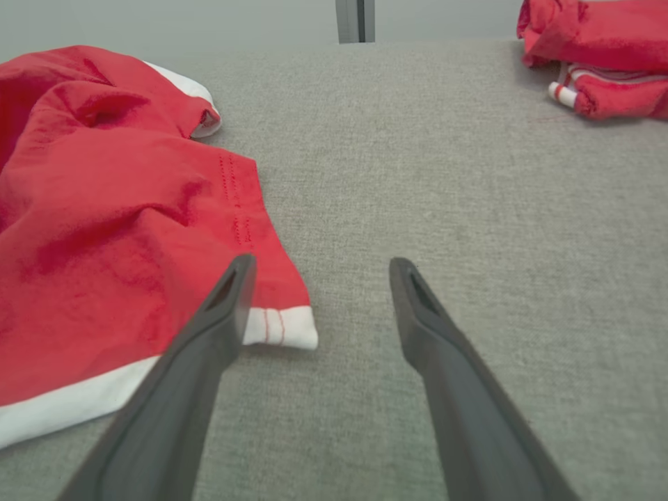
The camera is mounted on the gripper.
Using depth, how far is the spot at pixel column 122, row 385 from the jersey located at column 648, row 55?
The distance is about 30.9 cm.

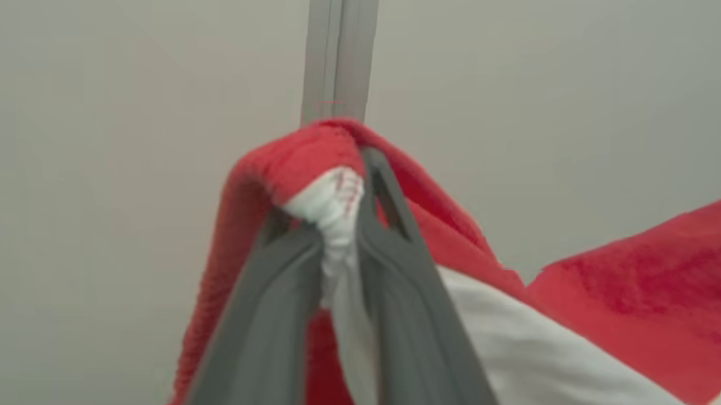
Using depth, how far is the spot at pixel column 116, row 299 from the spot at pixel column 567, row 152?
The distance is about 47.0 cm.

